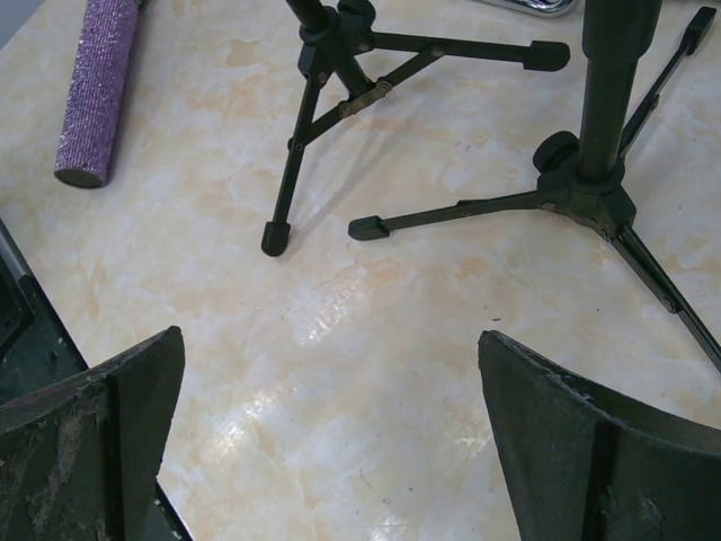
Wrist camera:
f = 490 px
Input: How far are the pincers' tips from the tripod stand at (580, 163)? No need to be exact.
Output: About 13 cm straight-line.
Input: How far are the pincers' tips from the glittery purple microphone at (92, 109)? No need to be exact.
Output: About 34 cm straight-line.
